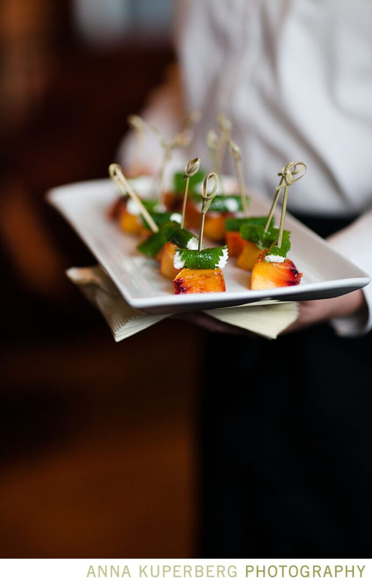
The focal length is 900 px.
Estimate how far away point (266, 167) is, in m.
0.717
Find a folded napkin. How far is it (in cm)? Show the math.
Location: (139, 320)
Edges: (68, 276), (293, 321)
Apparent span = sqrt((293 - 68)**2 + (321 - 276)**2) = 229 px
Real span ~ 14.8 cm
Distance from the camera = focal length * real span / apparent span = 900 * 14.8 / 229 = 58.2 cm
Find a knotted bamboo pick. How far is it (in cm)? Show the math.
Location: (285, 185)
Edges: (276, 245), (294, 161)
Apparent span = sqrt((294 - 276)**2 + (245 - 161)**2) = 86 px
Real span ~ 5.3 cm
Distance from the camera = focal length * real span / apparent span = 900 * 5.3 / 86 = 55.5 cm
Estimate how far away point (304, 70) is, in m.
0.680
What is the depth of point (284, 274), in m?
0.556
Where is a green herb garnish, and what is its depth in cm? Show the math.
Location: (164, 238)
Edges: (137, 249), (189, 230)
Apparent span = sqrt((189 - 137)**2 + (249 - 230)**2) = 55 px
Real span ~ 3.8 cm
Distance from the camera = focal length * real span / apparent span = 900 * 3.8 / 55 = 62.2 cm
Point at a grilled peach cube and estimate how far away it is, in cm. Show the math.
Location: (199, 281)
Edges: (173, 282), (224, 280)
Apparent span = sqrt((224 - 173)**2 + (282 - 280)**2) = 51 px
Real span ~ 3.2 cm
Distance from the camera = focal length * real span / apparent span = 900 * 3.2 / 51 = 56.5 cm
